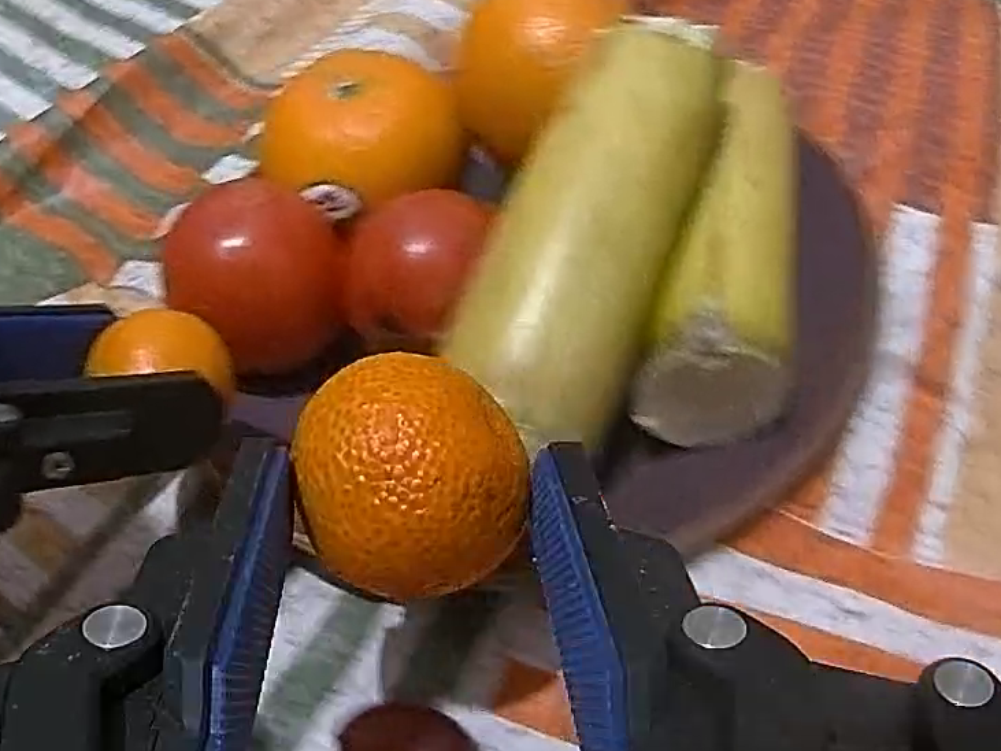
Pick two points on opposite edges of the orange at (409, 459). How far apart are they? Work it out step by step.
Physical size ≈ 3.6 cm
Edge pixels: (394, 353), (429, 596)
Apparent size = √((429 - 394)² + (596 - 353)²) = 246 px
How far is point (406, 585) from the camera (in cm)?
11.3
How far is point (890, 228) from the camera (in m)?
0.204
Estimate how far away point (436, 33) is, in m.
0.309
